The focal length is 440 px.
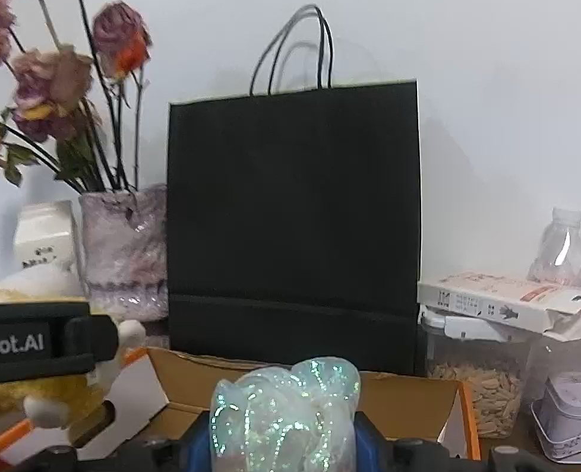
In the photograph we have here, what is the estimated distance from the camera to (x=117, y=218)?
43.6 cm

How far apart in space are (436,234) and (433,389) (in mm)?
176

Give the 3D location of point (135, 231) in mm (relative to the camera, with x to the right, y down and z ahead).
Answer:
(-161, -8, 442)

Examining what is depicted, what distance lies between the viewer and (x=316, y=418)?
4.53 inches

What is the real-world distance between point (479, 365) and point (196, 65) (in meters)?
0.468

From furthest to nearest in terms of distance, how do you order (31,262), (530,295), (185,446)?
1. (31,262)
2. (530,295)
3. (185,446)

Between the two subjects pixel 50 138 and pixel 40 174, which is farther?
pixel 40 174

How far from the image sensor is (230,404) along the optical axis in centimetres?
12.0

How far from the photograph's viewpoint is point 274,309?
403mm

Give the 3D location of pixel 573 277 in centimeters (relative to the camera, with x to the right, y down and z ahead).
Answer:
(29.5, 3.0, 39.1)

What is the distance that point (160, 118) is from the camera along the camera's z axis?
21.46 inches

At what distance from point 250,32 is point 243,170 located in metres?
0.210

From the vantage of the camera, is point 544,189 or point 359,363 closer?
point 359,363

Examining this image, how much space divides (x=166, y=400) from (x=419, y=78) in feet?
1.451

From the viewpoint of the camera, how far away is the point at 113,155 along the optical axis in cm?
51.2

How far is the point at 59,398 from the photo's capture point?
143mm

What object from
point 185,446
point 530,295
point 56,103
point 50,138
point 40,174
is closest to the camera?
point 185,446

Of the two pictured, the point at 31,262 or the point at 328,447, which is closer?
the point at 328,447

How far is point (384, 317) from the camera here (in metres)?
0.368

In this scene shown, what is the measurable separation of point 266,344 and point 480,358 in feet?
0.664

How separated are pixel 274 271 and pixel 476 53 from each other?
1.050 ft

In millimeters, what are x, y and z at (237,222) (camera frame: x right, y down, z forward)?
(-49, -13, 412)

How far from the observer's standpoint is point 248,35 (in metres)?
0.497
